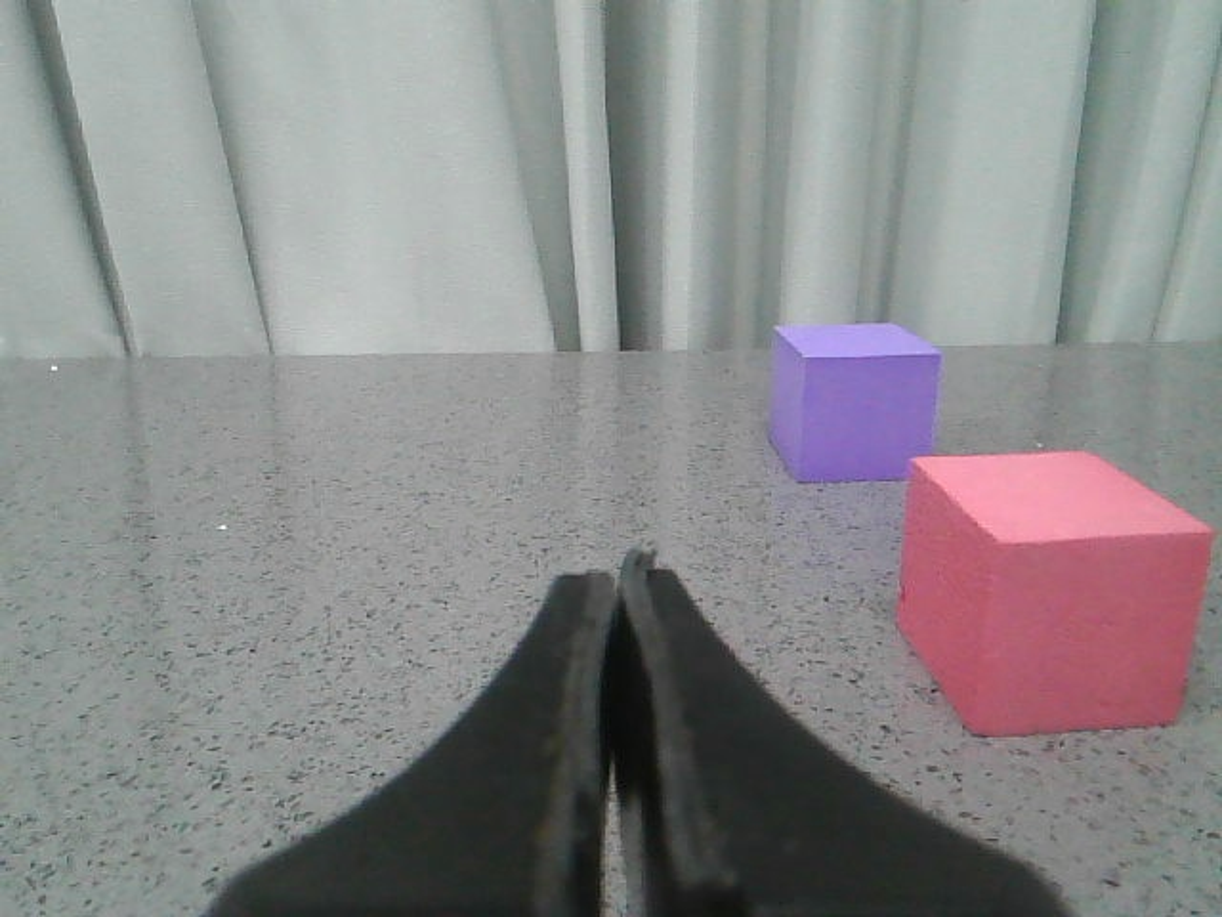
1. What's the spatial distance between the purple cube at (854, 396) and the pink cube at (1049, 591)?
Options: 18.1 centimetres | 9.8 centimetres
18.1 centimetres
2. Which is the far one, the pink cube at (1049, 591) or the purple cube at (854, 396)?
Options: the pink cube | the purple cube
the purple cube
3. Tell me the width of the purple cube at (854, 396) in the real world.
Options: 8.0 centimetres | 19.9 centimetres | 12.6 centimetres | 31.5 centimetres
8.0 centimetres
